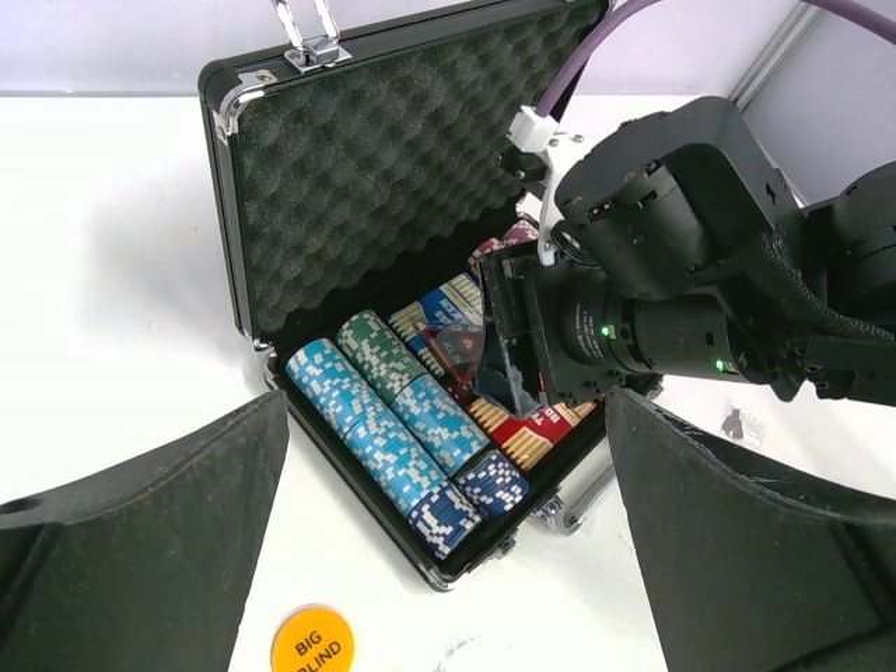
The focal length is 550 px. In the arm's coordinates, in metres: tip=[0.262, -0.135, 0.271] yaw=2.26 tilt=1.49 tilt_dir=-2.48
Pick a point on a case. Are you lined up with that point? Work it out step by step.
Case: pixel (356, 146)
Going straight down, the gripper lands at: (357, 587)
Gap right in the image: about -0.036 m
Gap up in the image: about 0.205 m
Image right, in the arm's axes = (cos(yaw), sin(yaw)) = (cos(2.26), sin(2.26)) = (-0.636, 0.772)
Image up, in the arm's axes = (-sin(yaw), cos(yaw)) = (-0.772, -0.636)
Move = gap right * image right + gap up * image up = -0.036 * (-0.636, 0.772) + 0.205 * (-0.772, -0.636) = (-0.135, -0.158) m
New position = tip + move = (0.262, -0.135) + (-0.135, -0.158) = (0.127, -0.293) m
Distance to move = sqrt((-0.135)^2 + (-0.158)^2) = 0.208 m
Lined up (within 0.02 m)? 0.208 >= 0.02, so no
